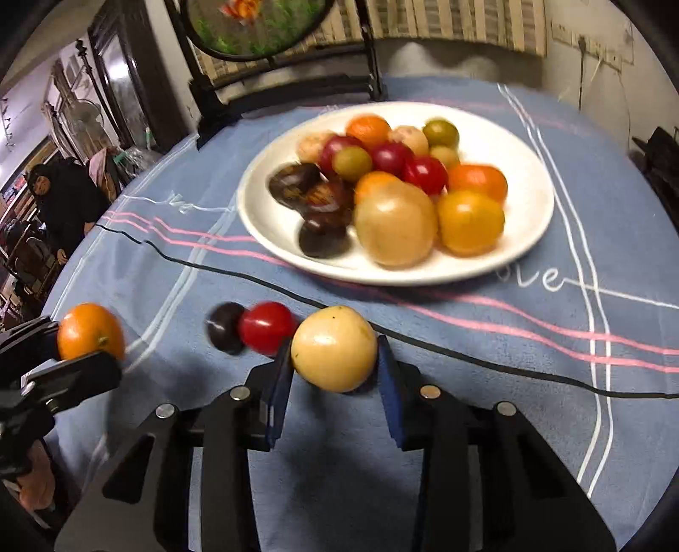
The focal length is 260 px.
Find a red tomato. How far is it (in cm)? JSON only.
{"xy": [266, 327], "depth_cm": 12.7}
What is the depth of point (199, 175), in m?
0.316
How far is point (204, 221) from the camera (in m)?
0.239
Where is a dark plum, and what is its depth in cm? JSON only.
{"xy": [224, 327], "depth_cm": 13.7}
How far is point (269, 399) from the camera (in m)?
0.076
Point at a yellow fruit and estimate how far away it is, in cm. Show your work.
Location: (334, 348)
Edges: (303, 320), (367, 379)
Size in the image = sqrt((367 - 303)**2 + (379 - 320)**2) = 87 px
Real size ~ 3.7 cm
Distance = focal length * real size / size in the image = 260 * 3.7 / 87 = 11.1 cm
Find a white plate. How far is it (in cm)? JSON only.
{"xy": [526, 238], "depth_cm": 11.0}
